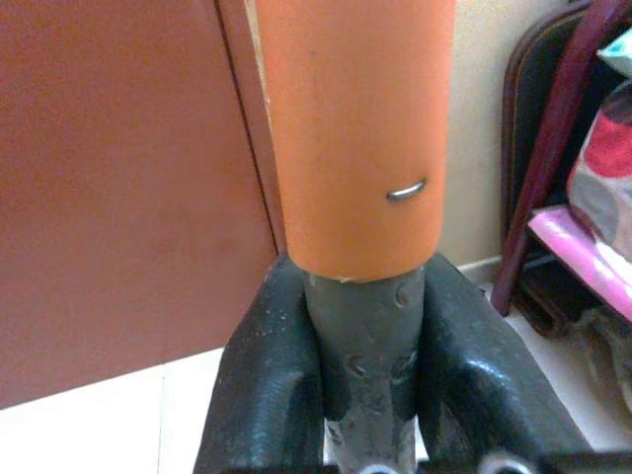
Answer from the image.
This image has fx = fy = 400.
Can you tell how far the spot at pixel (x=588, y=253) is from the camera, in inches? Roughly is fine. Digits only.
26
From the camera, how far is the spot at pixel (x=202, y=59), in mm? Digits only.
608
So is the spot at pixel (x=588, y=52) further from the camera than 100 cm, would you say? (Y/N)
N.
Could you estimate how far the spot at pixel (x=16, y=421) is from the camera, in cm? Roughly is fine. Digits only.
86
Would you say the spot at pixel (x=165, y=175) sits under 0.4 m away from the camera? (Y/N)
N.
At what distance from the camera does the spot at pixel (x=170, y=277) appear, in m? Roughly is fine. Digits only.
0.85
